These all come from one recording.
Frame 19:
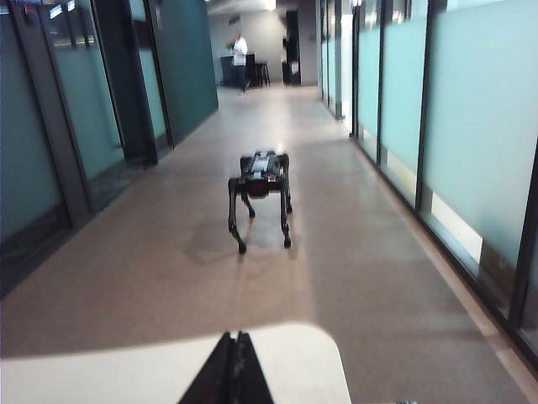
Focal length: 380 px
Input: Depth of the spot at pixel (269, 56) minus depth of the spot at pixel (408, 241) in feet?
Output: The depth offset of the spot at pixel (269, 56) relative to the spot at pixel (408, 241) is 16.2 ft.
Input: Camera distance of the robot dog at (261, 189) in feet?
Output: The picture puts the robot dog at (261, 189) at a depth of 7.1 ft.
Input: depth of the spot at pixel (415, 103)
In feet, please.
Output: The z-distance from the camera to the spot at pixel (415, 103) is 8.5 ft.
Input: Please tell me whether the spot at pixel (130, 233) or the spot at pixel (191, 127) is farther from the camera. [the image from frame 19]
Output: Between the spot at pixel (130, 233) and the spot at pixel (191, 127), the object deeper in the scene is the spot at pixel (191, 127).
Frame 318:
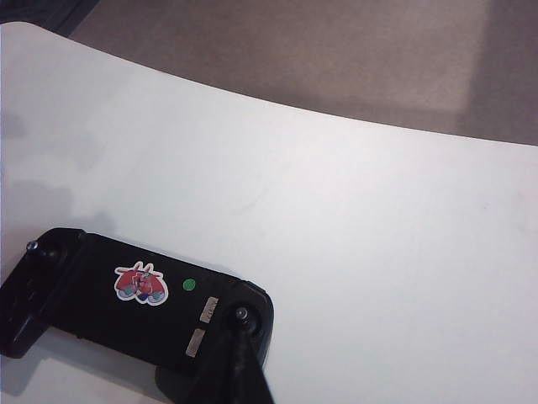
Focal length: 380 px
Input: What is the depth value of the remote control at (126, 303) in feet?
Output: Seen from the camera, the remote control at (126, 303) lies at a depth of 1.0 ft.
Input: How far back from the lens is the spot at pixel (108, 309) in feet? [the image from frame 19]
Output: In camera coordinates, the spot at pixel (108, 309) has a depth of 6.3 ft.
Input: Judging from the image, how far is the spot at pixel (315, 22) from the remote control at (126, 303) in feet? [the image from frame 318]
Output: A string stretched from the spot at pixel (315, 22) to the remote control at (126, 303) would measure 5.2 ft.
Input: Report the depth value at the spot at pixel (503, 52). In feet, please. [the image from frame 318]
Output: The distance between the lens and the spot at pixel (503, 52) is 4.9 ft.
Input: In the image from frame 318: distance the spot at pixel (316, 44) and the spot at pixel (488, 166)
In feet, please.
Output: Going straight from the spot at pixel (316, 44) to the spot at pixel (488, 166) covers 4.4 ft.
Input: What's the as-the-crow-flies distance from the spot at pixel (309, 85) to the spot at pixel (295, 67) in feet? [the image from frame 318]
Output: The estimated distance from the spot at pixel (295, 67) to the spot at pixel (309, 85) is 0.3 ft.
